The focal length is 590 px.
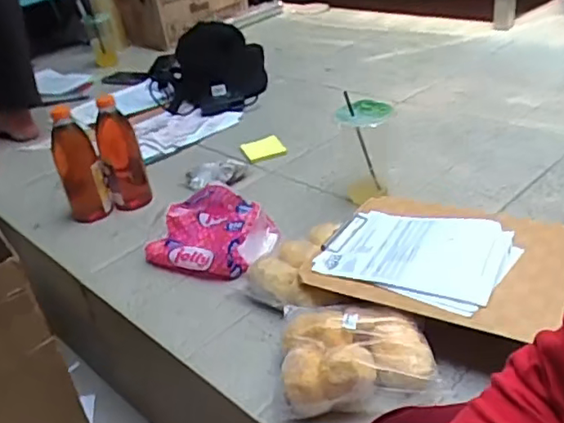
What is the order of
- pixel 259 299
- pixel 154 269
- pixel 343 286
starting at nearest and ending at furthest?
1. pixel 343 286
2. pixel 259 299
3. pixel 154 269

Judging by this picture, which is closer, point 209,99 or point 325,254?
point 325,254

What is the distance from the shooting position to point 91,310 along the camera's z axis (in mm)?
920

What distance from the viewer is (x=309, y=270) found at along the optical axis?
2.356 ft

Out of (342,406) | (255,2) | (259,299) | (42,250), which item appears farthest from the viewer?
(255,2)

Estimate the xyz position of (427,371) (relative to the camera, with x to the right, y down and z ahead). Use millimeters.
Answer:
(148, 163, 603)

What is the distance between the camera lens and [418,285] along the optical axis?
674 millimetres

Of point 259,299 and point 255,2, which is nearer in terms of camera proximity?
point 259,299

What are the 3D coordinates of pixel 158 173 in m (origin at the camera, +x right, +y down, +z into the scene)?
(-0.239, -0.073, 1.146)

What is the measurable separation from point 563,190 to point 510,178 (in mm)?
85

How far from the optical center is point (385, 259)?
720mm

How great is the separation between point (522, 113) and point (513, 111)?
1.8 cm

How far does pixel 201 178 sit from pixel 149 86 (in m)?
0.534

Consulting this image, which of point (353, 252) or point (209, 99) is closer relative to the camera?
point (353, 252)

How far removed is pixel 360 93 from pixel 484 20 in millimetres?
559

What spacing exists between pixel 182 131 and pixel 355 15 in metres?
0.881

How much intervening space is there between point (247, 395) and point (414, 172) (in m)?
0.630

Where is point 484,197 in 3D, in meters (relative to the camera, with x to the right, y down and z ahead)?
(0.325, -0.023, 0.954)

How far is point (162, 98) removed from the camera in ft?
4.964

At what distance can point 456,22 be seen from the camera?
1.750m

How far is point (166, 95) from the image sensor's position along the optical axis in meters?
1.494

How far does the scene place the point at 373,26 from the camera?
188.5cm

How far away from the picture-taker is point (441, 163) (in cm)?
112.4
